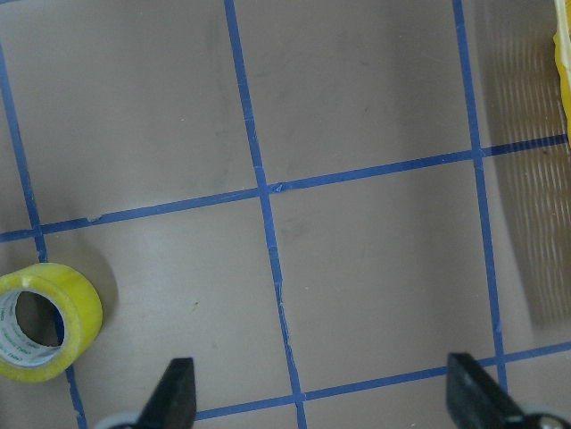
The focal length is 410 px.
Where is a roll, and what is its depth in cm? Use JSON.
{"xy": [28, 361], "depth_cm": 42.4}
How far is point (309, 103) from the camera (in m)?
0.444
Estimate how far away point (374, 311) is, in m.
0.472
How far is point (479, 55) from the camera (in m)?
0.446
